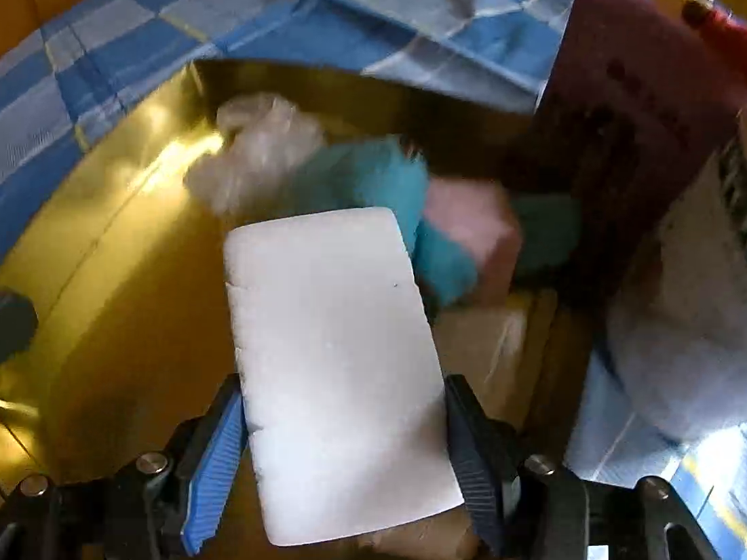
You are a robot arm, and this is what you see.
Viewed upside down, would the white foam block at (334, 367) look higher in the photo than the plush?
Yes
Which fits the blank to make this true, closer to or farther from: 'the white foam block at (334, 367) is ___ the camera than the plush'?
Closer to
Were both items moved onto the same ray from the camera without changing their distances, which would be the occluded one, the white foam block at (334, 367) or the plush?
The plush
